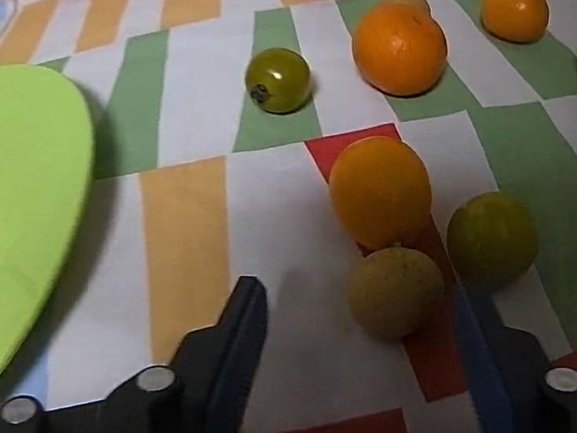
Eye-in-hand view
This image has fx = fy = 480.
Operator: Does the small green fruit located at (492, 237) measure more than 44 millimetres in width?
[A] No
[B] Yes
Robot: A
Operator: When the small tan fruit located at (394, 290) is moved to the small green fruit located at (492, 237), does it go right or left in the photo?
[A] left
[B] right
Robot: B
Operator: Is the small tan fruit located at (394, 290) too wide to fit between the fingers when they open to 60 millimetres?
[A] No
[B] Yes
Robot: A
